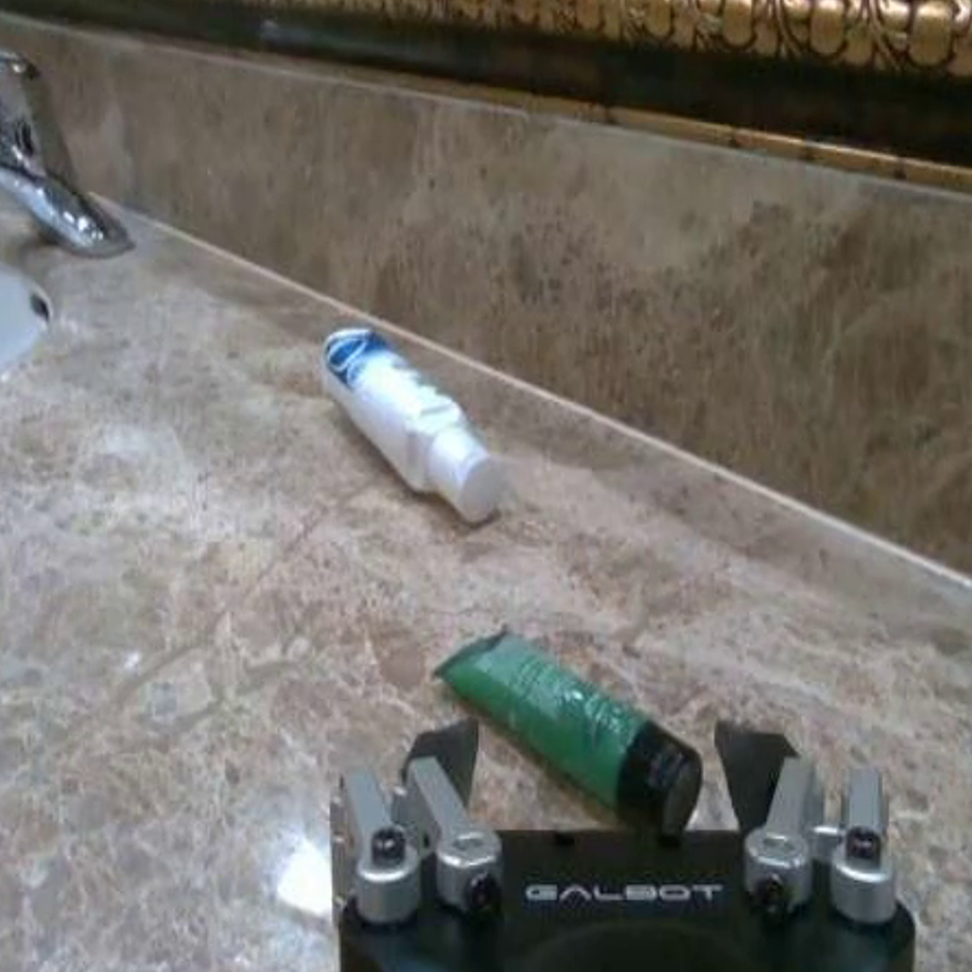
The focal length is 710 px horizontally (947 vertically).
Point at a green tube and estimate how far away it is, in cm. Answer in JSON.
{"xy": [641, 769], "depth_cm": 21.6}
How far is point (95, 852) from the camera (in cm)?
22.0
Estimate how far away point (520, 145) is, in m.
0.402
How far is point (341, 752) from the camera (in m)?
0.249
